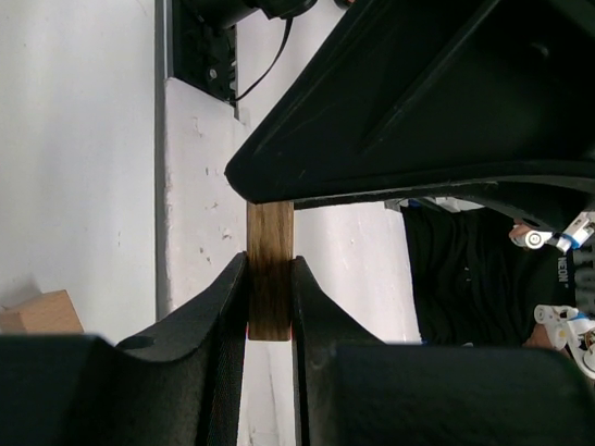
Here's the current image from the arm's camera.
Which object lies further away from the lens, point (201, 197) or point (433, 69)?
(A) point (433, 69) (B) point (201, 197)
(B) point (201, 197)
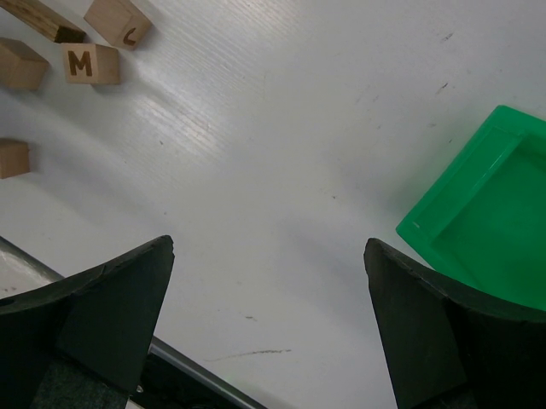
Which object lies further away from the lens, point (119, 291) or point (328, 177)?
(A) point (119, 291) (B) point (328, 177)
(B) point (328, 177)
